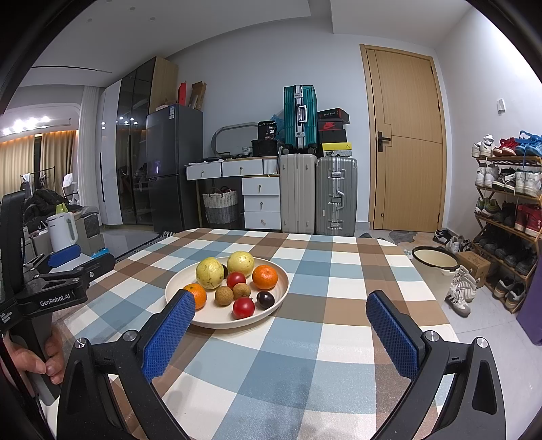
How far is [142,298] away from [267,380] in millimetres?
263

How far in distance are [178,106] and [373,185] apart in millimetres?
2452

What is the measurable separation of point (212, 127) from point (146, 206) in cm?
143.9

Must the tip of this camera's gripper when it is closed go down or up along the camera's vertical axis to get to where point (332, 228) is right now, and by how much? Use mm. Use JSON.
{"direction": "up", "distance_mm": 88}

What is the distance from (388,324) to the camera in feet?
0.250

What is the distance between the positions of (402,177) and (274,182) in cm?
150.3

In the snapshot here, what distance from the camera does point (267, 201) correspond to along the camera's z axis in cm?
194.3

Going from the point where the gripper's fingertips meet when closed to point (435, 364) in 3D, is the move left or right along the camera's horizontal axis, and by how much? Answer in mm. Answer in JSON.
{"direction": "right", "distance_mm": 49}

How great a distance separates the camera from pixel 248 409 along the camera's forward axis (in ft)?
0.449

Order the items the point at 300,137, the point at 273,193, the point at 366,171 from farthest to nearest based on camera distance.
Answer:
the point at 366,171
the point at 273,193
the point at 300,137

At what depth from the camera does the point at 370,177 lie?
84.93 inches

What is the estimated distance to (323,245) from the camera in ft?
1.766

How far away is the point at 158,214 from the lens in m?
2.356

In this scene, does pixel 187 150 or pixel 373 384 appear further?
pixel 187 150

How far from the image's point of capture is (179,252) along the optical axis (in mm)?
508

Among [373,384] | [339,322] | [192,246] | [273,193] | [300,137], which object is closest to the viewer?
[373,384]

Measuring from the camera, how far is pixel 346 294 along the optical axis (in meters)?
0.318

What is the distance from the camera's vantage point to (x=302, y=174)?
1.771 meters

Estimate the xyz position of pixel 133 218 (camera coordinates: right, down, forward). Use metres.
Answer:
(-2.305, -0.255, 2.661)

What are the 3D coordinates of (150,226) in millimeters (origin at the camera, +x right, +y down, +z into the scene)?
(-1883, -108, 2588)

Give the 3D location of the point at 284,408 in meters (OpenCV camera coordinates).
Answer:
(0.003, 0.157, 0.139)

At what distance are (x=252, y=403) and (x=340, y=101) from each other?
2568 mm

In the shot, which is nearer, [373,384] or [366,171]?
[373,384]

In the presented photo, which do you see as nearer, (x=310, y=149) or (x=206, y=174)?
(x=310, y=149)

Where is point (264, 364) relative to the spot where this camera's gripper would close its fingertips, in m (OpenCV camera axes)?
(-0.019, 0.104, 0.064)

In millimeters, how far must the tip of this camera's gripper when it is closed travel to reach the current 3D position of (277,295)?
192

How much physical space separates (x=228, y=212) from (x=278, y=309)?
1.920 metres
